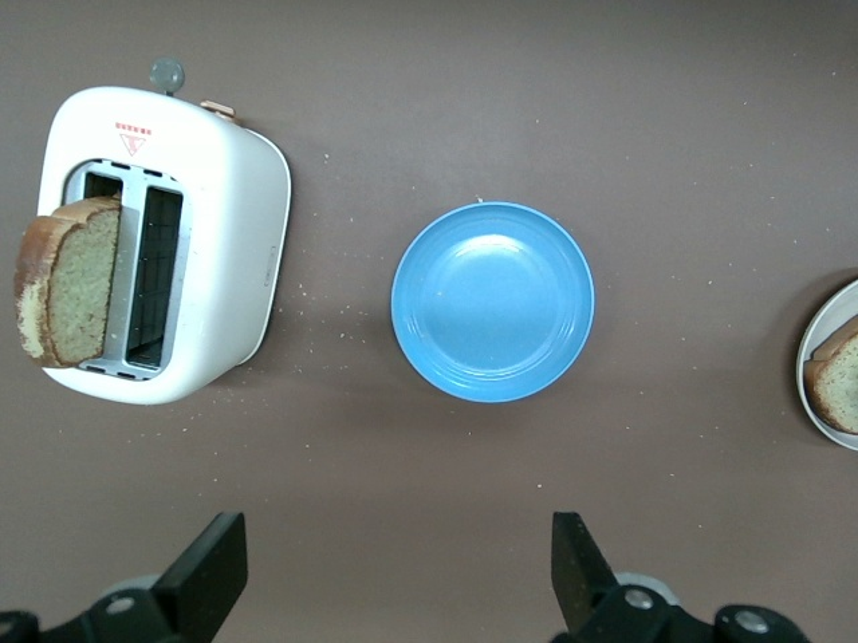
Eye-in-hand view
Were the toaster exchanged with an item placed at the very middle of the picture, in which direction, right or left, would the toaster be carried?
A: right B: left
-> A
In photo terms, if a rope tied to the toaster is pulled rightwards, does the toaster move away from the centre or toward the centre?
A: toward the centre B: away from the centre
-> A
